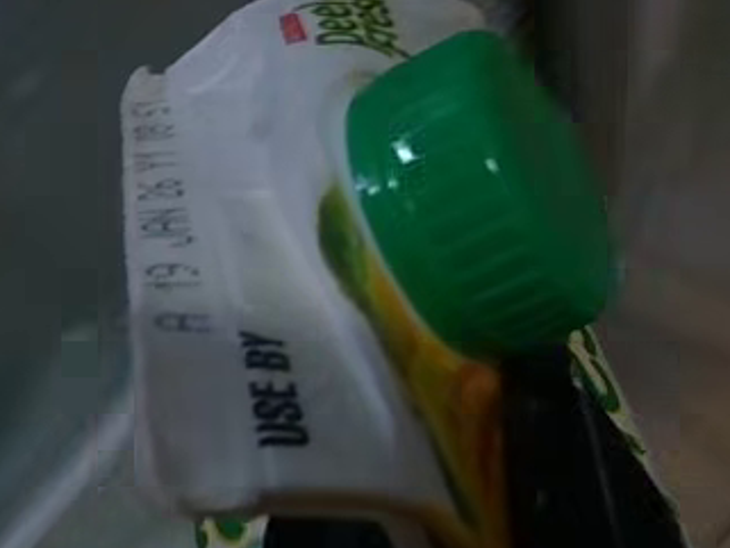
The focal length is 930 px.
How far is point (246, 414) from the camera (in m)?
0.062
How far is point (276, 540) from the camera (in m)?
0.062
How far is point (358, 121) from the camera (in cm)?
7.0
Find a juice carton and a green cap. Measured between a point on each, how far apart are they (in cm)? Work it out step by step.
Juice carton: pixel (276, 278), depth ≈ 6.8 cm
Green cap: pixel (480, 223), depth ≈ 6.4 cm
Offset in the image plane ≈ 1.5 cm
Depth offset = 6.8 - 6.4 = 0.4 cm
Total distance = √(offset in the image plane² + depth offset²) = √(1.5² + 0.4²) = 1.6 cm
